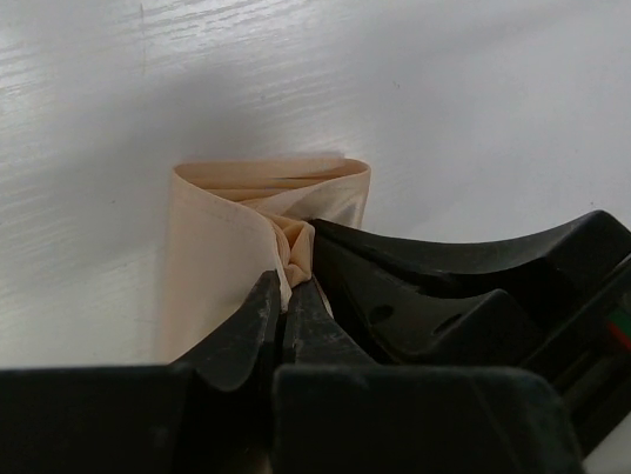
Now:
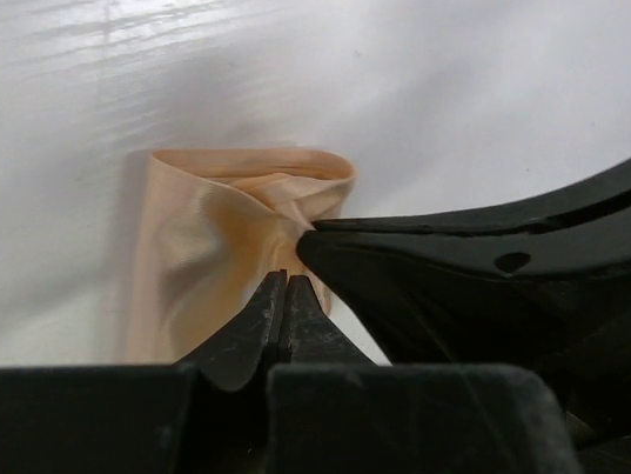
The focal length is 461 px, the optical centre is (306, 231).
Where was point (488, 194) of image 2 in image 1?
[540, 228]
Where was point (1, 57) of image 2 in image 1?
[49, 95]
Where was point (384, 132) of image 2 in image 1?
[422, 163]
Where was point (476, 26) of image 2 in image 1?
[536, 54]
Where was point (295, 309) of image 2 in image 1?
on the gripper
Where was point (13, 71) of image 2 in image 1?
[58, 107]
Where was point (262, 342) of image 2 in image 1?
on the gripper
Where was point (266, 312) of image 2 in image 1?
on the gripper
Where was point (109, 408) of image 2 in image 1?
on the gripper
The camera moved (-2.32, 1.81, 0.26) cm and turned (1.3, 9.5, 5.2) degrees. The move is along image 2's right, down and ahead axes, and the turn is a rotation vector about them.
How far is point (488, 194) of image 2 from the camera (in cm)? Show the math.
Match in image 1: (540, 228)
Lens distortion: small
Corrected for the turn = (540, 228) rotated by (-1.3, -9.5, -5.2) degrees = (450, 222)
Disparity in x = 450 − 488 = -38 px
Pixels from centre = 450 − 306 = 144 px
Depth = (focal length × move right − pixels from centre × move ahead) ÷ disparity = (461 × (-2.32) − 144 × 0.26) ÷ (-38) = (-1069.52 − 37.44) ÷ (-38) = -1106.96 ÷ (-38) = 29.1 cm
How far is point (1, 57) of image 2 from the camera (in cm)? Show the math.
Match in image 1: (49, 95)
Lens distortion: small
Corrected for the turn = (49, 95) rotated by (-1.3, -9.5, -5.2) degrees = (-73, 121)
Disparity in x = -73 − 1 = -74 px
Pixels from centre = -73 − 306 = -379 px
Depth = (focal length × move right − pixels from centre × move ahead) ÷ disparity = (461 × (-2.32) − (-379) × 0.26) ÷ (-74) = (-1069.52 − (-98.54)) ÷ (-74) = -970.98 ÷ (-74) = 13.1 cm
